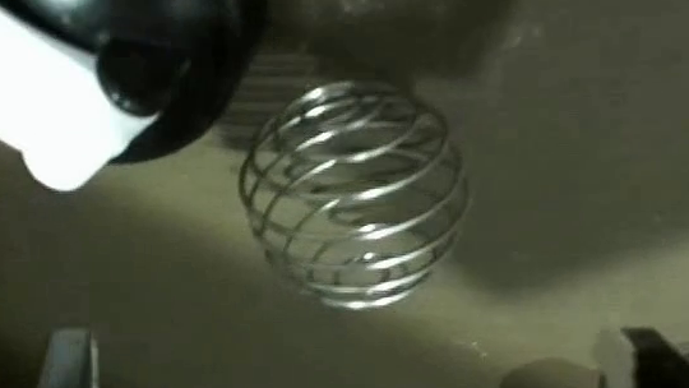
- the spot at pixel <325, 73> camera distance (cm): 24.3
- distance from camera to the spot at pixel <365, 245> (cm): 27.6
- the spot at pixel <541, 153> ↔ the spot at pixel <325, 73> distance (cm): 5.7
- farthest of the spot at pixel <185, 254> and the spot at pixel <541, 153>: spot at pixel <185, 254>
- dist the spot at pixel <267, 255> to the spot at pixel <685, 13> (cm): 13.5
- camera-to-spot at pixel <267, 255> distance (cm): 29.3
- farther item, the spot at pixel <643, 212> vs the spot at pixel <685, 13>: spot at pixel <643, 212>
